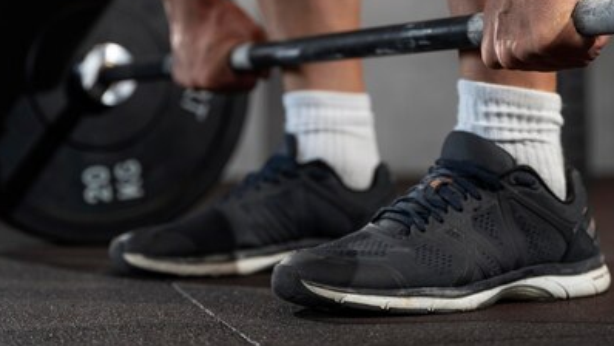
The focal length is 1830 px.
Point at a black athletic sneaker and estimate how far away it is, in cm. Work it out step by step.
Pixel: (458, 243)
Edges: (273, 277), (591, 218)
Span in pixels = √((591 − 273)² + (277 − 218)²) = 323 px
Real span ≈ 29.8 cm
Distance = focal length × real span / span in pixels = 1830 × 29.8 / 323 = 168.8 cm
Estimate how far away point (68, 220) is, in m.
2.39
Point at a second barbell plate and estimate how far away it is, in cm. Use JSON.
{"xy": [40, 98], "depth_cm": 242.3}
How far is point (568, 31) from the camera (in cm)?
154.4
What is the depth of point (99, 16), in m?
2.48
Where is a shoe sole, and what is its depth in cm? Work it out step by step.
Pixel: (440, 303)
Edges: (283, 297), (610, 284)
Span in pixels = √((610 − 283)² + (297 − 284)²) = 327 px
Real span ≈ 29.5 cm
Distance = focal length × real span / span in pixels = 1830 × 29.5 / 327 = 165.1 cm
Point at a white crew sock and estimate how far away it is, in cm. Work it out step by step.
Pixel: (517, 125)
Edges: (458, 81), (563, 161)
Span in pixels = √((563 − 458)² + (161 − 81)²) = 132 px
Real span ≈ 12.6 cm
Distance = focal length × real span / span in pixels = 1830 × 12.6 / 132 = 174.7 cm
